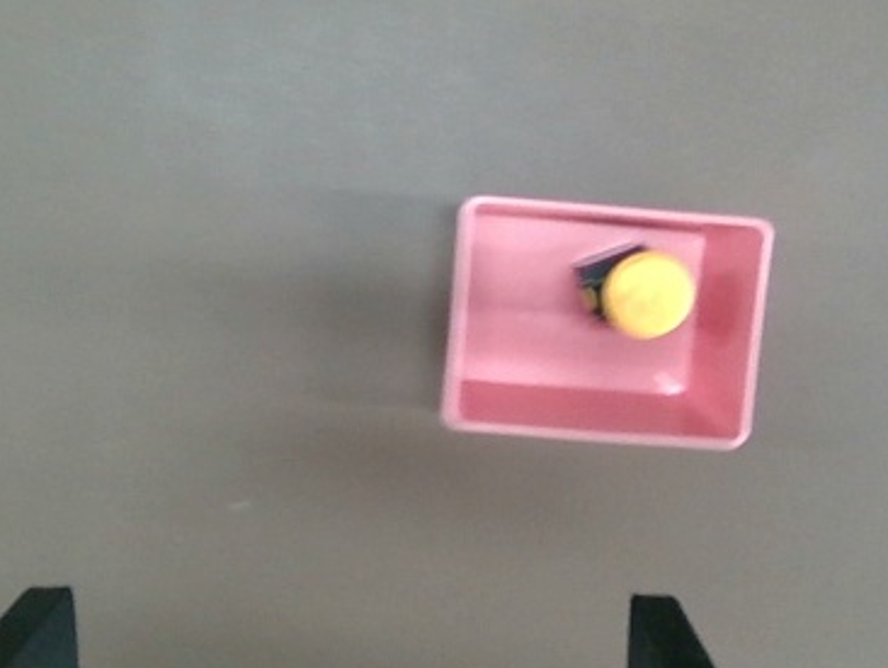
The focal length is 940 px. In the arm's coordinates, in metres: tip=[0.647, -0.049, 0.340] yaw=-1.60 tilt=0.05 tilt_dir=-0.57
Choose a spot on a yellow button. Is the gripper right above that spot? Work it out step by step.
Yellow button: at (646, 295)
Where the gripper would land: (379, 344)
Offset right in the image ≈ 0.118 m
Offset up in the image ≈ 0.033 m
Image right, in the arm's axes = (cos(yaw), sin(yaw)) = (cos(-1.60), sin(-1.60)) = (-0.029, -1.000)
Image up, in the arm's axes = (-sin(yaw), cos(yaw)) = (1.000, -0.029)
Move = offset right × image right + offset up × image up = 0.118 × (-0.029, -1.000) + 0.033 × (1.000, -0.029) = (0.030, -0.119) m
New position = tip + move = (0.647, -0.049) + (0.030, -0.119) = (0.677, -0.168) m
Distance to move = √(0.030² + (-0.119)²) = 0.123 m
Lined up (within 0.02 m)? 0.123 ≥ 0.02, so no
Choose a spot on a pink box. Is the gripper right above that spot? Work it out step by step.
Pink box: at (532, 368)
Where the gripper would land: (379, 344)
Offset right in the image ≈ 0.081 m
Offset up in the image ≈ -0.014 m
Image right, in the arm's axes = (cos(yaw), sin(yaw)) = (cos(-1.60), sin(-1.60)) = (-0.029, -1.000)
Image up, in the arm's axes = (-sin(yaw), cos(yaw)) = (1.000, -0.029)
Move = offset right × image right + offset up × image up = 0.081 × (-0.029, -1.000) + (-0.014) × (1.000, -0.029) = (-0.016, -0.081) m
New position = tip + move = (0.647, -0.049) + (-0.016, -0.081) = (0.631, -0.130) m
Distance to move = √((-0.016)² + (-0.081)²) = 0.083 m
Lined up (within 0.02 m)? 0.083 ≥ 0.02, so no
